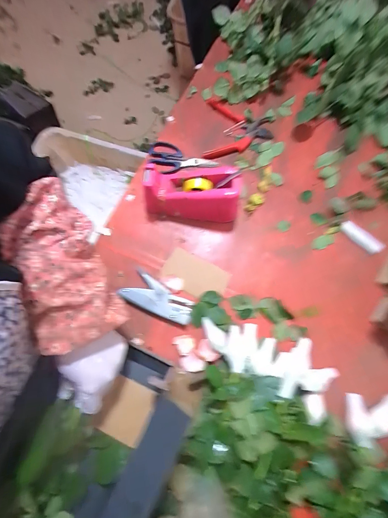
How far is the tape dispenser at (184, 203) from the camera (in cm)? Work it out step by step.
Edges: (142, 187), (242, 189)
Physical size ≈ 20.7 cm
Apparent size = √((242 − 142)² + (189 − 187)²) = 100 px
Focal length ≈ 250 px
Depth = focal length × physical size ÷ apparent size = 250 × 20.7 ÷ 100 = 51.8 cm
